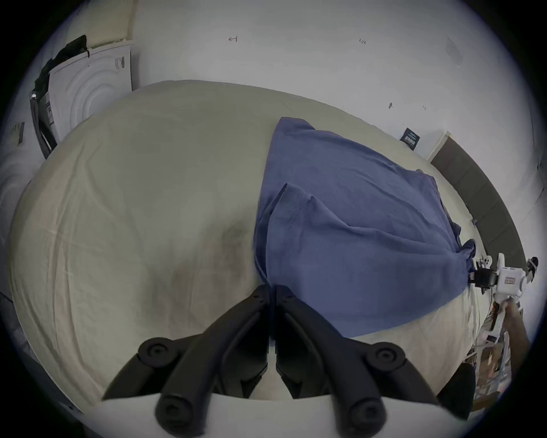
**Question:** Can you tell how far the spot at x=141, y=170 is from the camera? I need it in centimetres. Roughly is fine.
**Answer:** 16

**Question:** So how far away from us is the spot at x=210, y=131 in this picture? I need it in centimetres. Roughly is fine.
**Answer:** 24

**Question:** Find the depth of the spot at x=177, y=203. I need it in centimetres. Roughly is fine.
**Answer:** 15

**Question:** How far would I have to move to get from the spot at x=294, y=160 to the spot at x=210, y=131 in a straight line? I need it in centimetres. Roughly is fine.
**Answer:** 16

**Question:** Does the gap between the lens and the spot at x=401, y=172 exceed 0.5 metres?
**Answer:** No

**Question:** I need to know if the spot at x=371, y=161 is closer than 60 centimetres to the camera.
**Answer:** Yes

